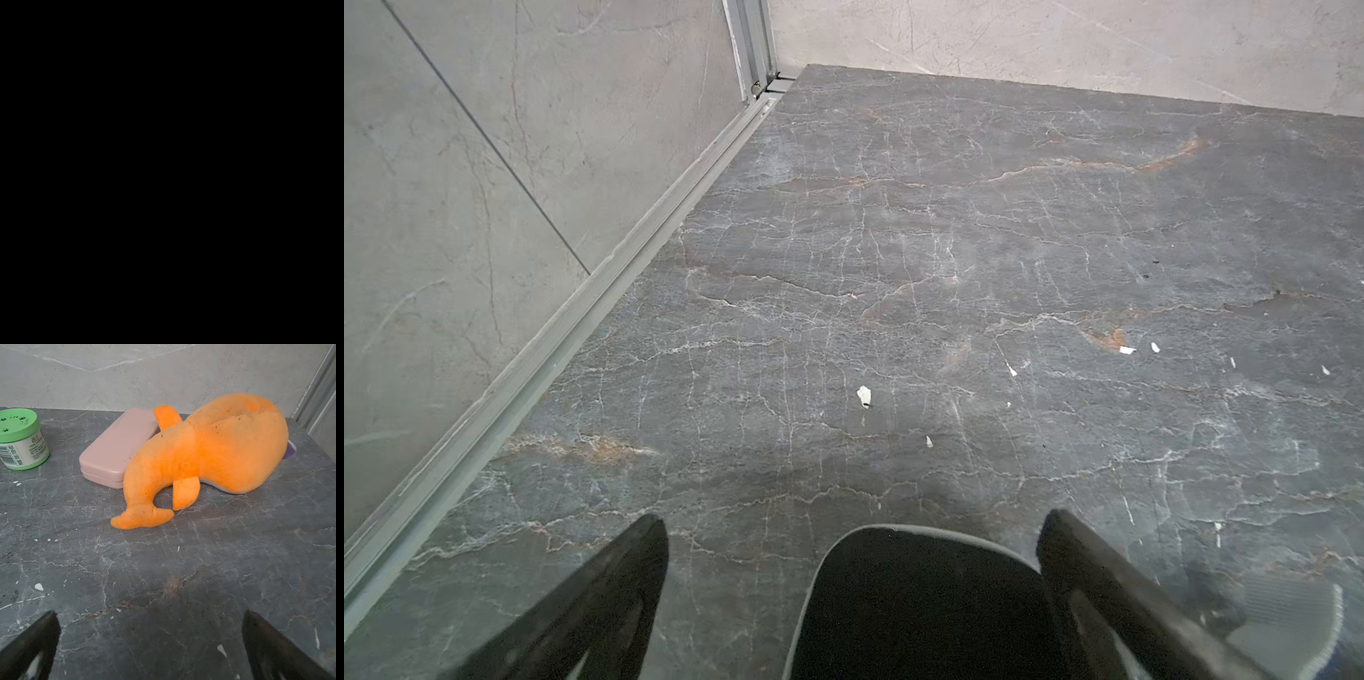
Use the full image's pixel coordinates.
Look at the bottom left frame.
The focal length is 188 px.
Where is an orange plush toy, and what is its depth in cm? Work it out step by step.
Pixel: (209, 457)
Endpoints: (123, 479), (285, 419)
Size in pixels = √((285 − 123)² + (479 − 419)²) = 173 px
Physical size ≈ 18.0 cm
Depth = focal length × physical size / size in pixels = 188 × 18.0 / 173 = 19.6 cm
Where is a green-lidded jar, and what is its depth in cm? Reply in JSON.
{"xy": [14, 438], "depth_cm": 22.6}
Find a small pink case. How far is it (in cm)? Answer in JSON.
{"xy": [117, 446], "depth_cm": 25.3}
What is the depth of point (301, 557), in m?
0.196
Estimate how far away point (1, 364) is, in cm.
34.6
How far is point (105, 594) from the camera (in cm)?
16.6
